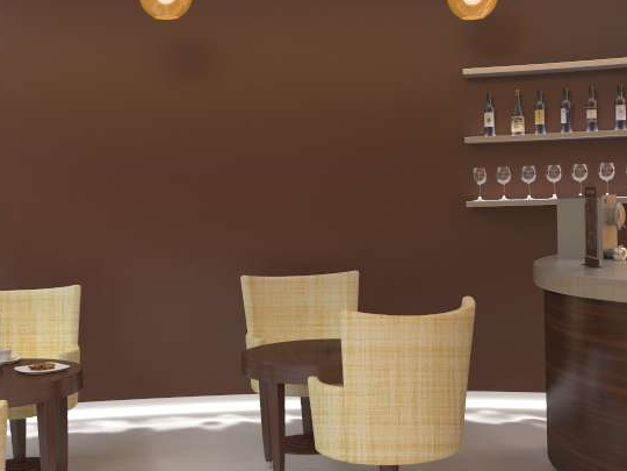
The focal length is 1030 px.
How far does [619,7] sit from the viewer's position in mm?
6703

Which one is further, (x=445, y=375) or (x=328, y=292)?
(x=328, y=292)

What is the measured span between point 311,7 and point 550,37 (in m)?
1.63

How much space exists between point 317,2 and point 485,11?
4.91 feet

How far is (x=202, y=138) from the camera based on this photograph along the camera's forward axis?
7.14m

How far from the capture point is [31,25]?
22.9ft

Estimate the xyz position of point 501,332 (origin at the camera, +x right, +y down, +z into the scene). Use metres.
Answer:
(1.28, 0.66, 7.05)

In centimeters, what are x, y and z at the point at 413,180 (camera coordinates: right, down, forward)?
(69, -38, 711)

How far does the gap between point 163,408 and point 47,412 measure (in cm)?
258

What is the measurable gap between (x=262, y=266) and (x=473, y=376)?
5.37 ft

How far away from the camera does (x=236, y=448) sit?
241 inches

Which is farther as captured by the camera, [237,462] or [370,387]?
[237,462]

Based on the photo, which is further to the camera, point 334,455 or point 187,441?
point 187,441

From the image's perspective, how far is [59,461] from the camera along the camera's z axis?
5.34m

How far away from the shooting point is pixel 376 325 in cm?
428

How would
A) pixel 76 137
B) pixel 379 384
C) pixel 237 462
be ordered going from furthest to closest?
pixel 76 137 > pixel 237 462 > pixel 379 384

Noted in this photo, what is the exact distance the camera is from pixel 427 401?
14.3 feet

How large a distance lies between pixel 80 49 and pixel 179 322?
2.00 m

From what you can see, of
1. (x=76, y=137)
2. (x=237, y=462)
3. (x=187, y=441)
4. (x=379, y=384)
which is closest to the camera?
(x=379, y=384)

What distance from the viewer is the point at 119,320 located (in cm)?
714

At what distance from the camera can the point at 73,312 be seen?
234 inches

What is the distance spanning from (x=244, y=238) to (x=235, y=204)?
0.25 meters

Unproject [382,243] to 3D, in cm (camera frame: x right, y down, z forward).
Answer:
(48, 6, 716)
